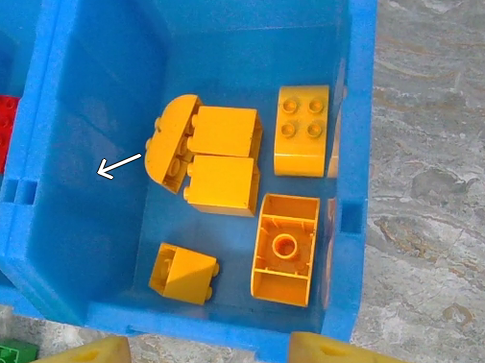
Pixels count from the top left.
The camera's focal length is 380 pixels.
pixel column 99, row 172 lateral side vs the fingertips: left
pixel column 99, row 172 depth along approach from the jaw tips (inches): 5.4
